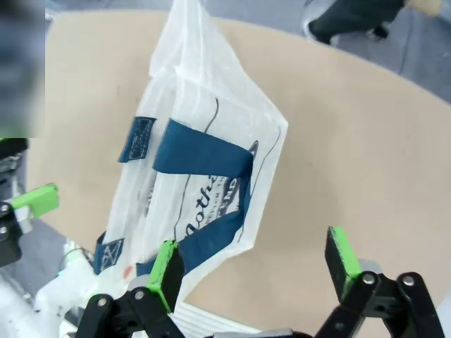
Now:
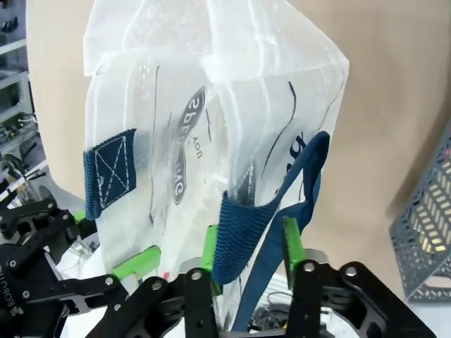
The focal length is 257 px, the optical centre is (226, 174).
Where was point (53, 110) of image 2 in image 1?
[44, 138]
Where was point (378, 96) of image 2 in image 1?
[309, 148]
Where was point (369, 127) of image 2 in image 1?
[302, 172]
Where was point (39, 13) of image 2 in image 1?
[53, 50]
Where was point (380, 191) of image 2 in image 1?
[315, 229]
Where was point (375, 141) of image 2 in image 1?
[307, 185]
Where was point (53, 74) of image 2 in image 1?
[52, 105]
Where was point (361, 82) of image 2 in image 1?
[295, 137]
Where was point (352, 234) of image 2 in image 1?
[293, 272]
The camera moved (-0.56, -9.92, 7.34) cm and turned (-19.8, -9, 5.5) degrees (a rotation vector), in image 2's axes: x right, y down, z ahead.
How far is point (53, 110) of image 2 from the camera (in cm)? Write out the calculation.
Same point in image 1: (44, 138)
Lens distortion: too large to triangulate
Depth ≈ 48.7 cm
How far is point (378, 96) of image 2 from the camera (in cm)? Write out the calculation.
Same point in image 1: (309, 148)
Lens distortion: too large to triangulate
Depth ≈ 29.3 cm
